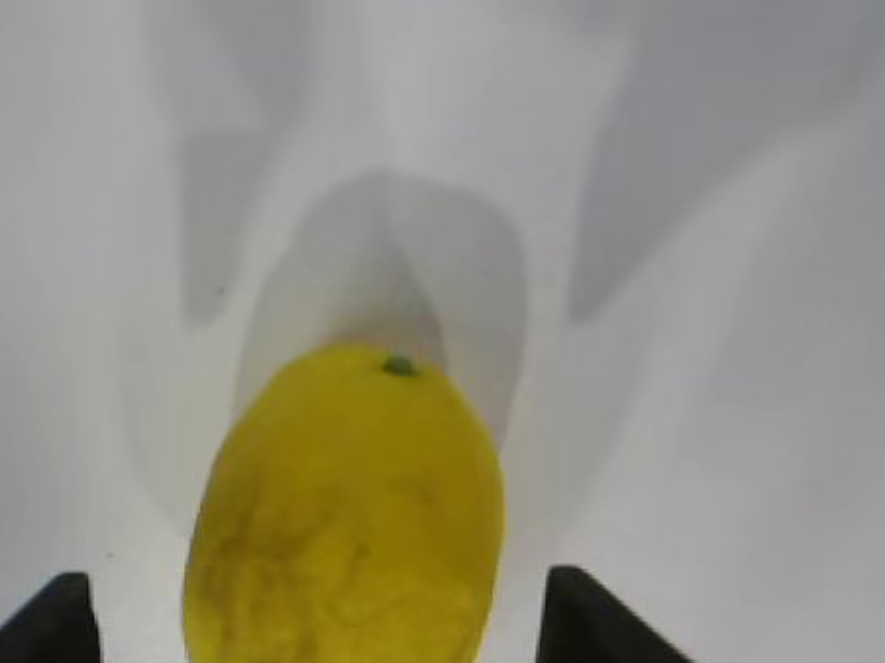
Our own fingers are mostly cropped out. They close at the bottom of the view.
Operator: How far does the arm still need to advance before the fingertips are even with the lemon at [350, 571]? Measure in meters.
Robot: 0.008
